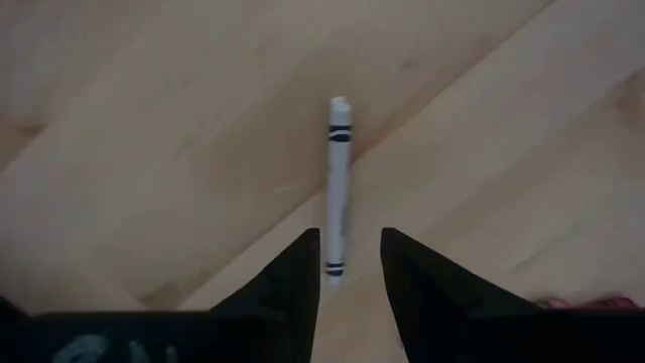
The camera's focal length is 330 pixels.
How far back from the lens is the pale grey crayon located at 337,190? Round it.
14 cm
